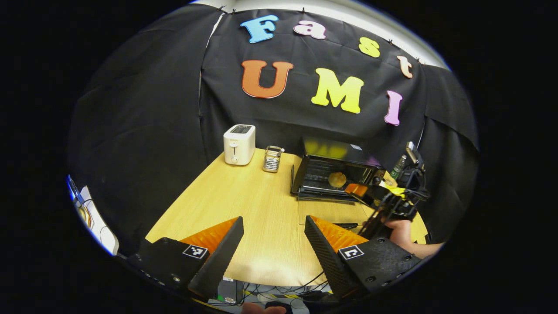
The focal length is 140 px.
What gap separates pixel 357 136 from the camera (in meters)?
0.801

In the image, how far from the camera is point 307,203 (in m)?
0.448

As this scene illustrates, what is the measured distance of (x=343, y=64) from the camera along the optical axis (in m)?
0.600

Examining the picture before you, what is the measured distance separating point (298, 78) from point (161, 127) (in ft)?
2.664

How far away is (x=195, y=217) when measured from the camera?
31.5cm

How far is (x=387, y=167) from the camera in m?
0.867

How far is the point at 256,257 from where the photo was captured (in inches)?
9.80

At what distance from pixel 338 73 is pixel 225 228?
95.3cm

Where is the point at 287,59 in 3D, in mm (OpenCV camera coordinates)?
(53, -669, 620)

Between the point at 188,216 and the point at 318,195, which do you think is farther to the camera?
the point at 318,195

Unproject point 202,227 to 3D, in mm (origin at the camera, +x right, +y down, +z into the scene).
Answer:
(-206, 208, 292)

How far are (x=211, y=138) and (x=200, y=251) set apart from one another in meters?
0.885

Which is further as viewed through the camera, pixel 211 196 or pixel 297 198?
pixel 297 198

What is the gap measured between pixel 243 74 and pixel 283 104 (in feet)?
1.065

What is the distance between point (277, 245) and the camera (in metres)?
0.294

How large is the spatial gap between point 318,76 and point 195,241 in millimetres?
920

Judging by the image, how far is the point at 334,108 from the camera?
2.453ft

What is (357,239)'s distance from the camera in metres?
0.082

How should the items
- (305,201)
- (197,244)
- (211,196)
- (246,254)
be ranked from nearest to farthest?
(197,244) → (246,254) → (211,196) → (305,201)

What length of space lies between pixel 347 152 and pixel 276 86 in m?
0.578

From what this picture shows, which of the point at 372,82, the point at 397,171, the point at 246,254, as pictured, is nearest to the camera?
the point at 246,254

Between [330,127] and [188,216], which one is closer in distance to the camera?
[188,216]

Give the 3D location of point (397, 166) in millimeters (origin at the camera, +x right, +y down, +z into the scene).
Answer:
(630, 42, 538)
